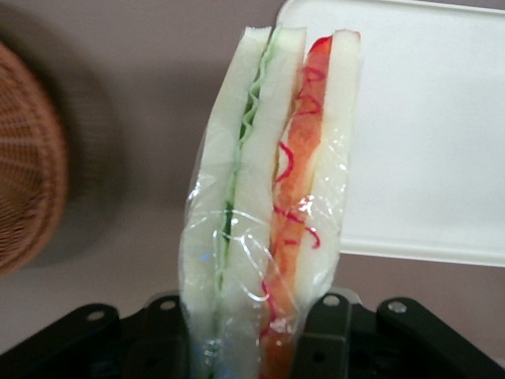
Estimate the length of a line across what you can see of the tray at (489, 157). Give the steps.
Actual size ≈ 27.1 cm
Edge pixels: (437, 261), (461, 6)
Apparent size = √((461 − 437)² + (261 − 6)²) = 256 px
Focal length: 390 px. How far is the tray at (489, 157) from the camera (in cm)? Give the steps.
Depth = focal length × actual size ÷ apparent size = 390 × 27.1 ÷ 256 = 41.3 cm
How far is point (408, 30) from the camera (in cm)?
36.4
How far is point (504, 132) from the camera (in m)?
0.393
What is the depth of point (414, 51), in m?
0.370
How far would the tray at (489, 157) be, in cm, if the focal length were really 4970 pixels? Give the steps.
Depth = focal length × actual size ÷ apparent size = 4970 × 27.1 ÷ 256 = 526.1 cm
